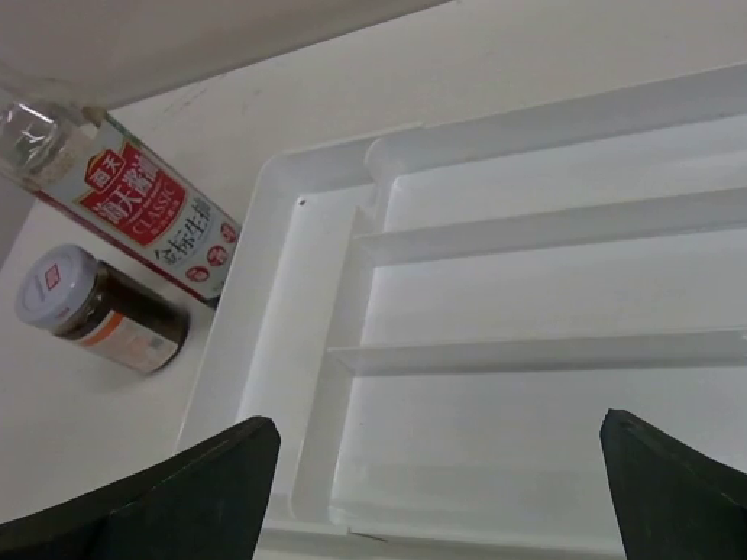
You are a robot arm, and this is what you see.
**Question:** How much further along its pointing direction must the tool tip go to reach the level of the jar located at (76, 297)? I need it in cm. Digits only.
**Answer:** 18.6

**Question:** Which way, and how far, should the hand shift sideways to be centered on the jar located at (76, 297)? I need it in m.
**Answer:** left: 0.243

